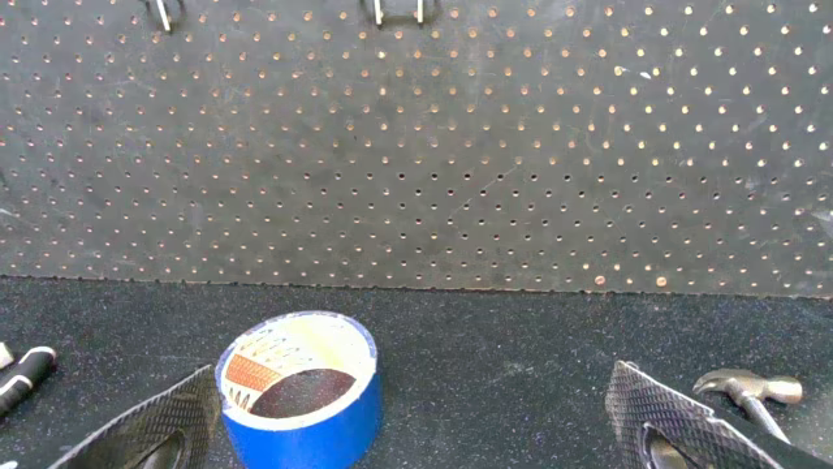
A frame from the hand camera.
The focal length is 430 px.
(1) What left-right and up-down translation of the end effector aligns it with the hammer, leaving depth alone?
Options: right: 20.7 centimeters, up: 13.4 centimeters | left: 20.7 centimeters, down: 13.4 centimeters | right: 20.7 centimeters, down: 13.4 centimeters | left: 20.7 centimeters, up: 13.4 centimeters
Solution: right: 20.7 centimeters, down: 13.4 centimeters
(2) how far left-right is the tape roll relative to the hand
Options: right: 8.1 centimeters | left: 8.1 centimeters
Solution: left: 8.1 centimeters
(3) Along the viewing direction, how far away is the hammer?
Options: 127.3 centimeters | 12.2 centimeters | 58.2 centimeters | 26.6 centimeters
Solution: 26.6 centimeters
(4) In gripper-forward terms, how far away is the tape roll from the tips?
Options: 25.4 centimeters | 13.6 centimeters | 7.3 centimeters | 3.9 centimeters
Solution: 13.6 centimeters
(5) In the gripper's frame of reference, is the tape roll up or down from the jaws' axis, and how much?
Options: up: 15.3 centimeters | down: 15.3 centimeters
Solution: down: 15.3 centimeters
